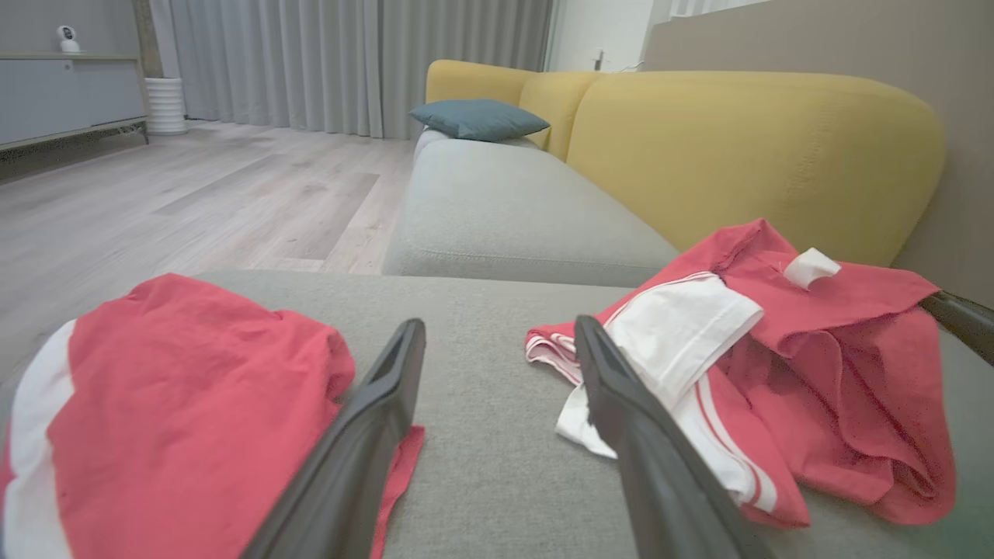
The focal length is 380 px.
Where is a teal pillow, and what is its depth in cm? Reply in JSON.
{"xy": [477, 119], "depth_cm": 158.3}
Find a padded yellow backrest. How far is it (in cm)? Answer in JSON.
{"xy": [745, 147], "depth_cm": 65.2}
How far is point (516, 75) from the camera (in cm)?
256.8
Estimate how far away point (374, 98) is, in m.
3.260
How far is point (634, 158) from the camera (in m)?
1.031
